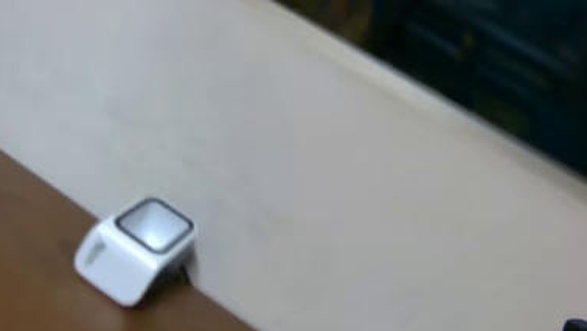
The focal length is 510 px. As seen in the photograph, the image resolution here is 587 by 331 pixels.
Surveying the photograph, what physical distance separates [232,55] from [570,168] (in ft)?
1.420

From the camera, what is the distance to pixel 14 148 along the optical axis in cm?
70.8

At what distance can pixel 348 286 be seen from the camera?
61.5 cm

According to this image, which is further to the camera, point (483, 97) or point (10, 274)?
point (483, 97)

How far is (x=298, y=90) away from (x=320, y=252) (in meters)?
0.201

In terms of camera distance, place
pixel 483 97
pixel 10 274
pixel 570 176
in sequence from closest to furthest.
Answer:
pixel 10 274 → pixel 570 176 → pixel 483 97

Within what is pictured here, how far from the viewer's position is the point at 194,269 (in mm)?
656

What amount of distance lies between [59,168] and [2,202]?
0.122 meters

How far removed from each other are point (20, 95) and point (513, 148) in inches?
25.64

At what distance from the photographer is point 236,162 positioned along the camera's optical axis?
2.104 ft

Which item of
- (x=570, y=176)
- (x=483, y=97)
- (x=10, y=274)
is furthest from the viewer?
(x=483, y=97)

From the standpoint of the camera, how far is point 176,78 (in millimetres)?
657

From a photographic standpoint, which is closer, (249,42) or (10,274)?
(10,274)

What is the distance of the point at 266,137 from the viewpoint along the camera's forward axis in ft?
2.079

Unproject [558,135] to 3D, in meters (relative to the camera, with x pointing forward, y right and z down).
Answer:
(0.603, 0.315, -0.035)

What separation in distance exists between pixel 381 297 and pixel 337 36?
33.1 cm

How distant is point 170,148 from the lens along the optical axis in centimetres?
65.9

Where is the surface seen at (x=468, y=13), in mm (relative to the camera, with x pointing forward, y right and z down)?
(623, 212, -185)

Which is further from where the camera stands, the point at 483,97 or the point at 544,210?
the point at 483,97

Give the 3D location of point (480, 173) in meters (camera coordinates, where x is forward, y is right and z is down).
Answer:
(0.584, 0.216, 0.009)

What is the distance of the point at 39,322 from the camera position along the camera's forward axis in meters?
0.438

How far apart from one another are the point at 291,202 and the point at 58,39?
392mm

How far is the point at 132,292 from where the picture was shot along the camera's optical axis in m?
0.513
